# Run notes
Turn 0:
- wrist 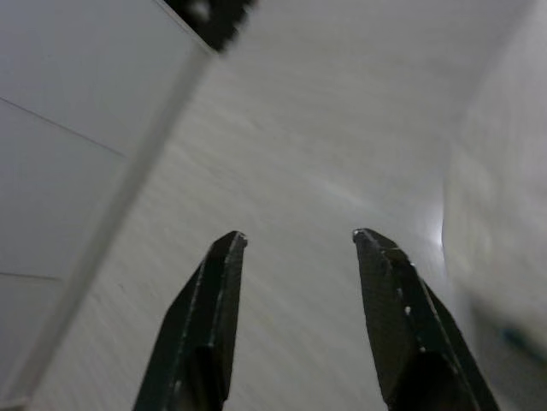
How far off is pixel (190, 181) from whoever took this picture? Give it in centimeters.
approximately 87.3 cm
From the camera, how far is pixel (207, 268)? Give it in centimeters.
approximately 8.4 cm
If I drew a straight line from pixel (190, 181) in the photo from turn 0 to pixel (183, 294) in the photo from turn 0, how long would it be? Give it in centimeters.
approximately 82.0 cm
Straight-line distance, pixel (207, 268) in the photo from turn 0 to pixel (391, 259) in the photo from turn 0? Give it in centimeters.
approximately 4.4 cm
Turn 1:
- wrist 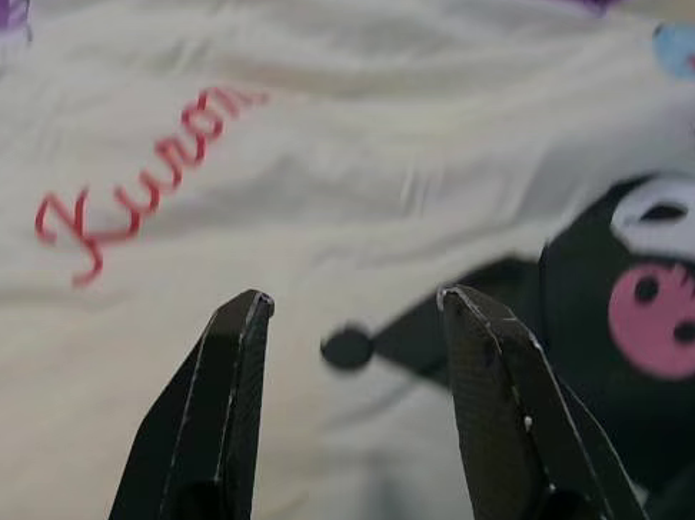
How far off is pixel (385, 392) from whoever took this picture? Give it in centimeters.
approximately 19.0 cm
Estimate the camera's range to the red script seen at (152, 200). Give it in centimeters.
approximately 24.0 cm
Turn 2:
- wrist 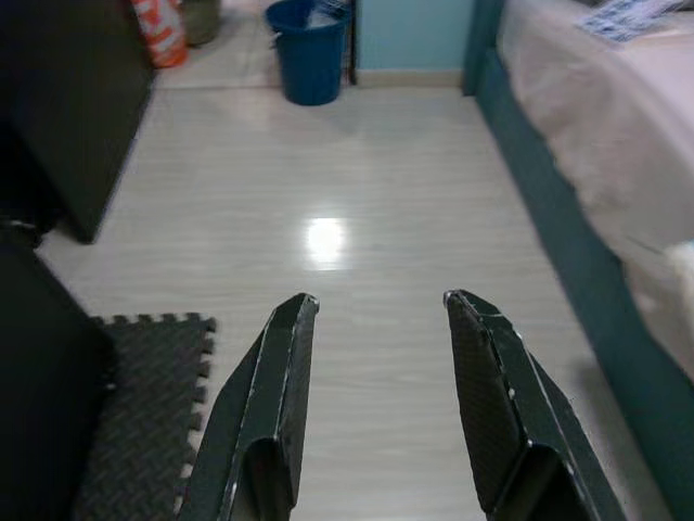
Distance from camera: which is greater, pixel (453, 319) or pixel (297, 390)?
pixel (453, 319)
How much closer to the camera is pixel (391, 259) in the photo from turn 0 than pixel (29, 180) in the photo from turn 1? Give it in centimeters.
16.3 cm
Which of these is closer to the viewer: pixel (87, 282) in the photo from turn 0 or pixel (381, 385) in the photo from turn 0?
pixel (381, 385) in the photo from turn 0
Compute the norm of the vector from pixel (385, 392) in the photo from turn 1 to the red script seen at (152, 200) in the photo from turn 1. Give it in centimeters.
approximately 12.4 cm
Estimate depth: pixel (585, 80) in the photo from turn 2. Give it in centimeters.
approximately 94.4 cm
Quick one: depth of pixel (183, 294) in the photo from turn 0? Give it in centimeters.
approximately 7.9 cm
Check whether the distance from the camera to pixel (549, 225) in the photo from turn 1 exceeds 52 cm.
no
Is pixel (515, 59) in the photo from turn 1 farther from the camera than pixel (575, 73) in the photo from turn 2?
no
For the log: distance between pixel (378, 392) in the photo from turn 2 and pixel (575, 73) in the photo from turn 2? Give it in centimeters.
approximately 80.1 cm
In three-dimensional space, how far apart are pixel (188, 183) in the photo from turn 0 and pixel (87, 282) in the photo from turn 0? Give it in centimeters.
approximately 40.3 cm
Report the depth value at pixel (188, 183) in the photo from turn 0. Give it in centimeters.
approximately 87.3 cm
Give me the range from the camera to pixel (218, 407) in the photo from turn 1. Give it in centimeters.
approximately 7.5 cm
